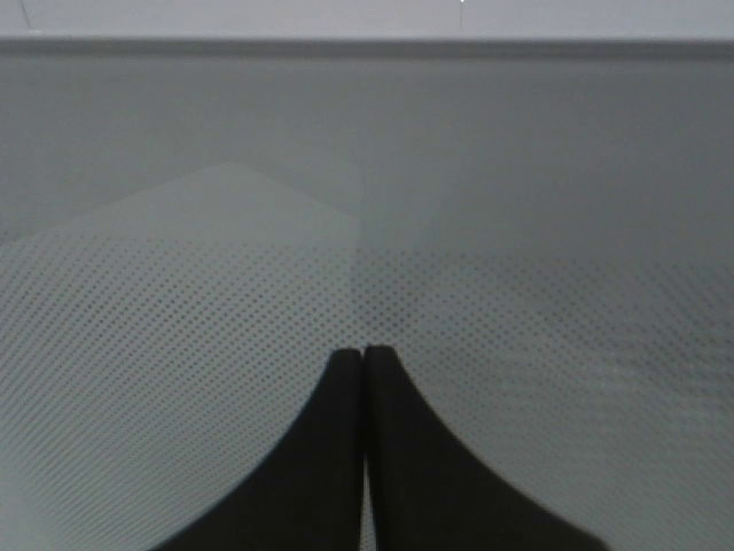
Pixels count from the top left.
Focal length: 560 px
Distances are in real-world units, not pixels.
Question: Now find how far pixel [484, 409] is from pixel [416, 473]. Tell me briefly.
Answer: About 15.8 cm, straight-line.

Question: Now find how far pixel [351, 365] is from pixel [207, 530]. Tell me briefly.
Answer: About 4.9 cm, straight-line.

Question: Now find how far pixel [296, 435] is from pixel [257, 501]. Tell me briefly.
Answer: About 1.7 cm, straight-line.

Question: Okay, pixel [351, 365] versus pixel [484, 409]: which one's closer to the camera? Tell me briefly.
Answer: I'd say pixel [351, 365].

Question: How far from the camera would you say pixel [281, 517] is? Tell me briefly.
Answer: Somewhere near 6.4 cm.

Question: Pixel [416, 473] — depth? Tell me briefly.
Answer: Estimated at 7.3 cm.

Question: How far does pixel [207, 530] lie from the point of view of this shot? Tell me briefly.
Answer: The depth is 6.2 cm.

